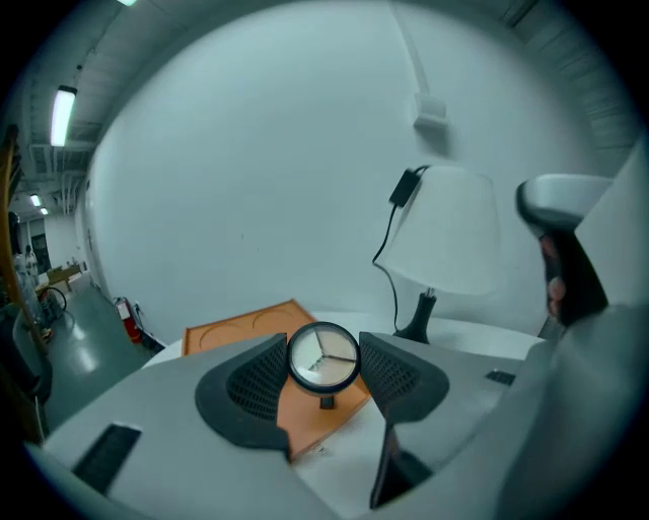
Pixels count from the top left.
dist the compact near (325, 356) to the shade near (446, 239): 19.8 centimetres
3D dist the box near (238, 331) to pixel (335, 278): 26.9 centimetres
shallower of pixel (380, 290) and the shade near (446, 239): The shade near (446, 239)
